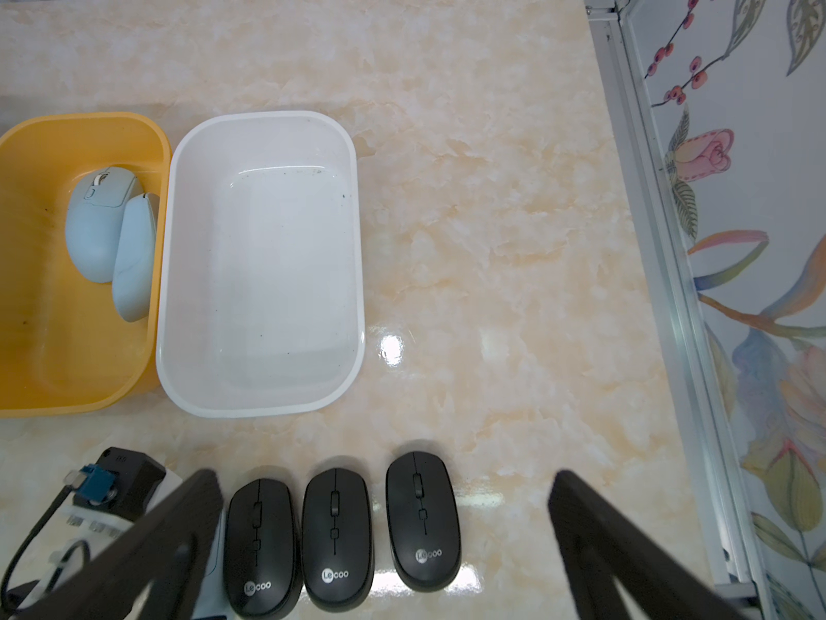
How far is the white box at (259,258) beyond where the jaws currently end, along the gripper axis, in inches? 10.5 in.
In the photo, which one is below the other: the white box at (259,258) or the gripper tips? The gripper tips.
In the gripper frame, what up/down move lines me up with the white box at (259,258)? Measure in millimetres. Down by 35 mm.
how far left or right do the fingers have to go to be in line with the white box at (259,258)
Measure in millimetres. Left by 129 mm.
